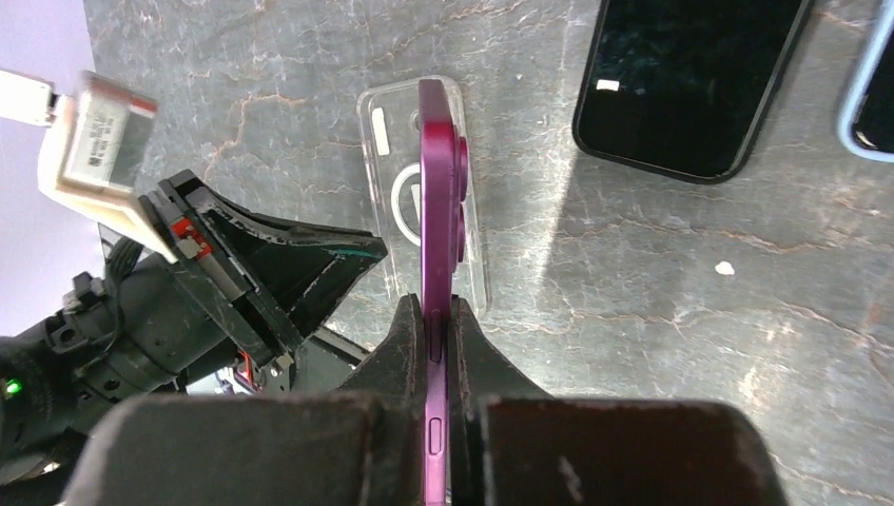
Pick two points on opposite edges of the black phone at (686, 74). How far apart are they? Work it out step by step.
Physical span: about 7.4 cm
Edge pixels: (590, 49), (770, 96)
Span in pixels = sqrt((770 - 590)^2 + (96 - 49)^2) = 186 px
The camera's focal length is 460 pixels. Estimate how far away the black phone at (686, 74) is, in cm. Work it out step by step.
Depth = focal length * physical span / span in pixels = 460 * 7.4 / 186 = 18.3 cm
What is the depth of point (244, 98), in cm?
36.9
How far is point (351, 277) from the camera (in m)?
0.28
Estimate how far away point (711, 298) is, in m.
0.21
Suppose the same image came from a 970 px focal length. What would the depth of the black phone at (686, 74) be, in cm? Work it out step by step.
Depth = focal length * physical span / span in pixels = 970 * 7.4 / 186 = 38.6 cm
